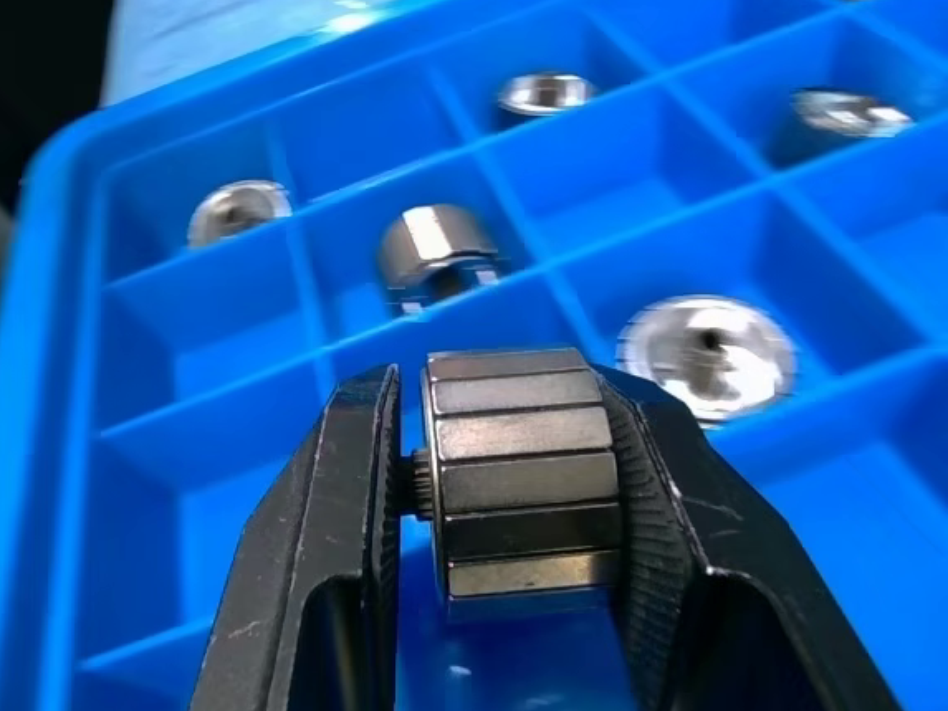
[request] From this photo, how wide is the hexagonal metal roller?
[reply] 0.025 m
